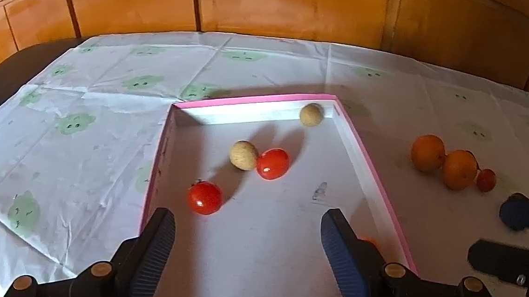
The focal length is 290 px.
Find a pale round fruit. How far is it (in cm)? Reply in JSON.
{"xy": [242, 155], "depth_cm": 25.5}
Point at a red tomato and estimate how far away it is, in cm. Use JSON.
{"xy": [273, 161], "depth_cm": 24.6}
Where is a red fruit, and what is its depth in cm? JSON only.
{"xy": [485, 178], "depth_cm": 23.0}
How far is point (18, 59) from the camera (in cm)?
57.6
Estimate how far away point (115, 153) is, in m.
0.298
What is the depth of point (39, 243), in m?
0.203
